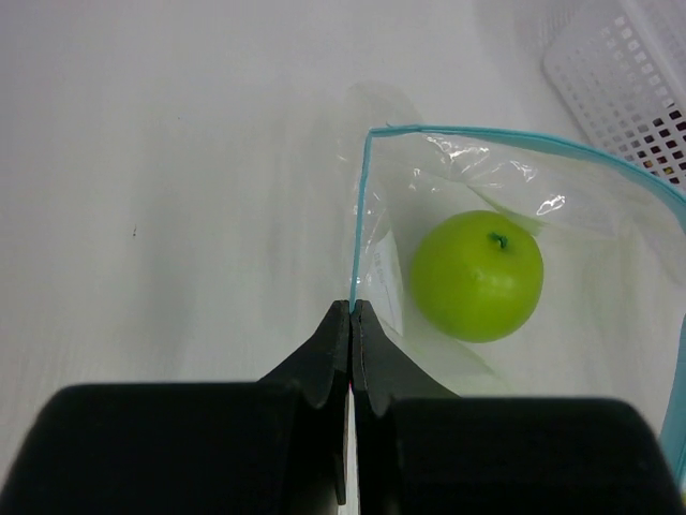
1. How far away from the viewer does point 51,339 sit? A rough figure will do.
About 0.21 meters
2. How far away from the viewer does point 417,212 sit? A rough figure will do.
About 0.30 meters
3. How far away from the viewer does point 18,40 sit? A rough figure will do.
About 0.23 meters
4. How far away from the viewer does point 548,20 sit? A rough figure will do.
About 0.43 meters
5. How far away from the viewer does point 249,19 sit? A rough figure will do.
About 0.29 meters
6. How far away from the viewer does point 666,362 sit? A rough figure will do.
About 0.39 meters
